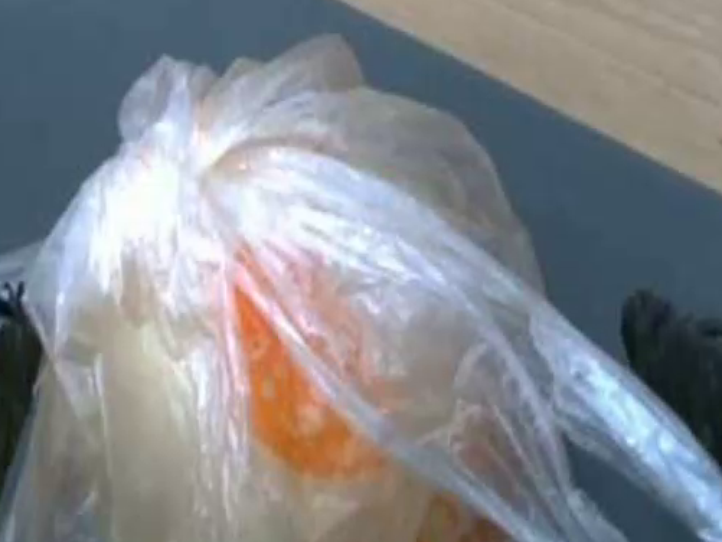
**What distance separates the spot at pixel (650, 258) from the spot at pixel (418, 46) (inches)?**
3.1

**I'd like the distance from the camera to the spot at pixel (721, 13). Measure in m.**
0.236

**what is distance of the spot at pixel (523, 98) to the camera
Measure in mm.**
207

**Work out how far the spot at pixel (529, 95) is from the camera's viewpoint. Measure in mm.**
210

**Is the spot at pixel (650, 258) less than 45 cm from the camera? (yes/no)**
yes

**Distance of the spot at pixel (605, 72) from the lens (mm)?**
218

